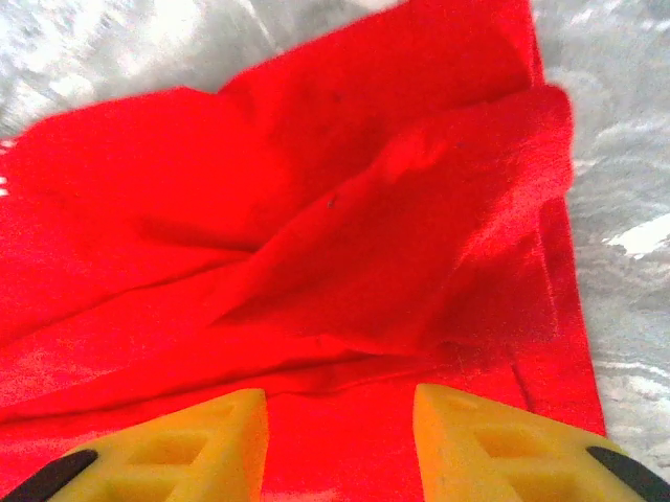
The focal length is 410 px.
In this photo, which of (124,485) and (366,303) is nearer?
(124,485)

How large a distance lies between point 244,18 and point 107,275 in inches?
3.61

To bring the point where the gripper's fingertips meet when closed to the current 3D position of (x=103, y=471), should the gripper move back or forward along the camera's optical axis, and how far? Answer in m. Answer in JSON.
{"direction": "back", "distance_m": 0.034}

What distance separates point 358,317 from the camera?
0.350 feet

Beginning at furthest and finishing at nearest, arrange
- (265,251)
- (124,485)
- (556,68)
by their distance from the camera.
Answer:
(265,251) > (556,68) > (124,485)

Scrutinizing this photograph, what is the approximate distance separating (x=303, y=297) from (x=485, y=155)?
0.06 metres

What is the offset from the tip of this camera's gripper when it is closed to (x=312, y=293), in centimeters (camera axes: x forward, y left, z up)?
(1.7, 0.7, 2.4)

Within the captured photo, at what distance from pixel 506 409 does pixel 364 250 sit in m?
0.05

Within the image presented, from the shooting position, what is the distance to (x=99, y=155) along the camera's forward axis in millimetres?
123

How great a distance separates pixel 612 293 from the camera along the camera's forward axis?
0.10 meters

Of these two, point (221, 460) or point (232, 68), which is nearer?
point (221, 460)

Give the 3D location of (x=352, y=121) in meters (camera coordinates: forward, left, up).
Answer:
(0.100, -0.004, 0.032)

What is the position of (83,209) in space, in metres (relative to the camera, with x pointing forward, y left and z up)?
(0.131, 0.082, 0.014)

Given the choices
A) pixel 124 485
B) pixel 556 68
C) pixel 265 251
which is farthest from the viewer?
pixel 265 251

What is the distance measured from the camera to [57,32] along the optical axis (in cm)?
12.1

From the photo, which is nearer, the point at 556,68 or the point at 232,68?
the point at 556,68

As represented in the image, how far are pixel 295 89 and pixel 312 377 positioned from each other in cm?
8.5

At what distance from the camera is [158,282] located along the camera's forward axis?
0.13 m

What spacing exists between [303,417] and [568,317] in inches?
3.33

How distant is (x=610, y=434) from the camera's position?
0.379ft

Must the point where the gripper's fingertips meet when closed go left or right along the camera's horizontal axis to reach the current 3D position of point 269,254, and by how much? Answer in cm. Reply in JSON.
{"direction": "left", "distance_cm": 1.9}

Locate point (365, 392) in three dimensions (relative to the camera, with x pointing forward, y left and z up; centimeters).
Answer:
(12.5, -0.9, -4.3)

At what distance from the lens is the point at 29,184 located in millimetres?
131

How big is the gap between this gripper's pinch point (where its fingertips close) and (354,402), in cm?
3.6

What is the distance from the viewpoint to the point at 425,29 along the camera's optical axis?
88 mm

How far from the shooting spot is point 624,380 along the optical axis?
10.8cm

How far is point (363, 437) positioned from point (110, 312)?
0.09 metres
